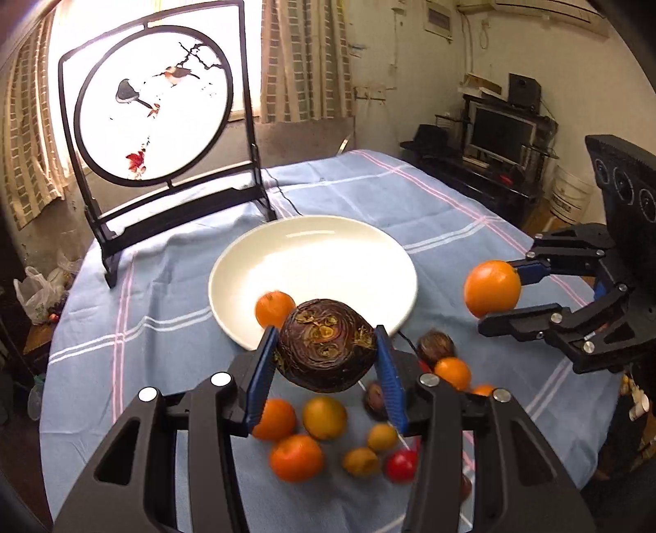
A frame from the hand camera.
Compute the depth of the dark brown wrinkled fruit at (325, 344) in camera coordinates.
Options: 2.0in | 3.9in | 1.0in | 7.7in
3.9in

When you look at this photo, can you tell me which of the two, the spot at pixel (354, 461) or the spot at pixel (470, 76), is positioned farther away from the camera that took it?
Options: the spot at pixel (470, 76) | the spot at pixel (354, 461)
the spot at pixel (470, 76)

From this vantage point, how far off is the spot at pixel (528, 217)?
Options: 37.4in | 19.7in
37.4in

How far into the scene is the spot at pixel (485, 120), counting from the camera?
Options: 90.4in | 42.8in | 402.9in | 190.8in
42.8in

Compute the depth of the spot at pixel (219, 139) in camera coordinates.
Options: 37.3in | 66.4in
37.3in

